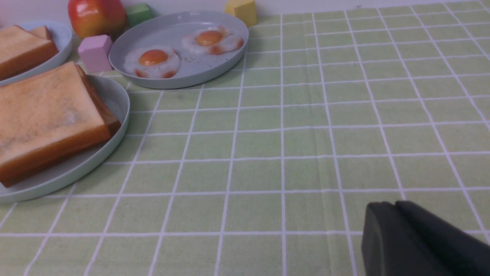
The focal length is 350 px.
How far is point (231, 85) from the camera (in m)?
0.43
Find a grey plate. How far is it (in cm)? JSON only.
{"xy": [164, 30], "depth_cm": 54.2}
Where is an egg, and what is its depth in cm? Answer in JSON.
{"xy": [215, 40], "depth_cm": 49.6}
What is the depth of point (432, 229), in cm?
9.1
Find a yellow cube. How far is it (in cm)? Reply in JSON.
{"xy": [247, 16], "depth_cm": 52.8}
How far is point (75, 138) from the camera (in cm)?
32.3
